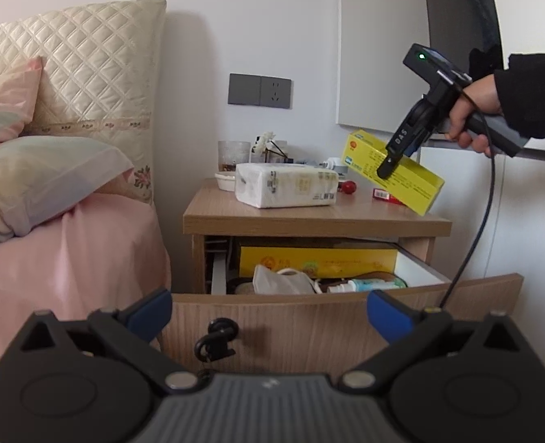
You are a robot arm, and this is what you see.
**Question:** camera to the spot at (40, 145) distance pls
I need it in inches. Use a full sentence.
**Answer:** The range from the camera to the spot at (40, 145) is 12.8in.

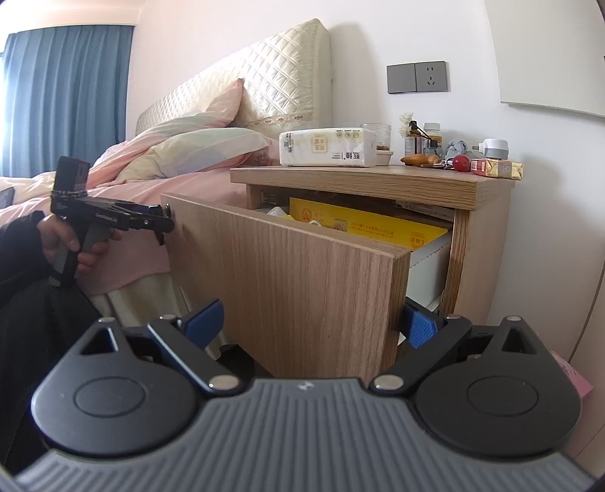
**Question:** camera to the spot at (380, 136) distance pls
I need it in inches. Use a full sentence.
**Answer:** The range from the camera to the spot at (380, 136) is 24.2in.

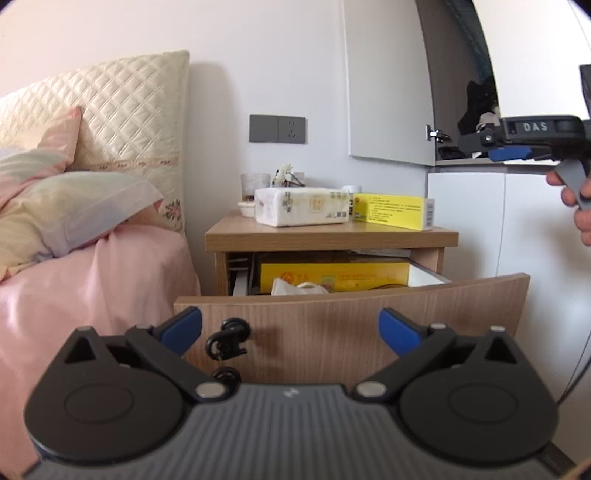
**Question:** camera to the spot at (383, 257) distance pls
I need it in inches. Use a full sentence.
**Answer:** The range from the camera to the spot at (383, 257) is 19.5in.

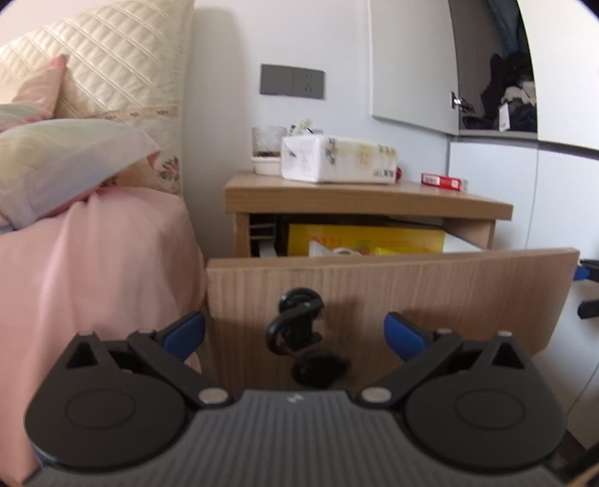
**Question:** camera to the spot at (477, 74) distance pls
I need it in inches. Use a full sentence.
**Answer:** The range from the camera to the spot at (477, 74) is 28.4in.

